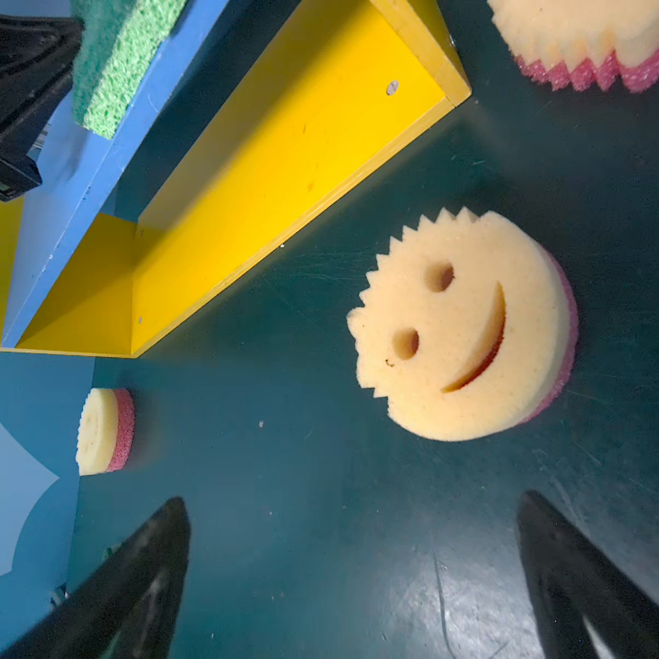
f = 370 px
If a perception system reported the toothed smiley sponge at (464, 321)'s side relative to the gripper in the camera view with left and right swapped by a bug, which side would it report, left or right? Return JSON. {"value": "left"}
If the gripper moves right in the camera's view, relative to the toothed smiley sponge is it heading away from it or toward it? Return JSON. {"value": "toward it"}
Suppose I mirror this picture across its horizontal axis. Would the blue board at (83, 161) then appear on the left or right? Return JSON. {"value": "left"}
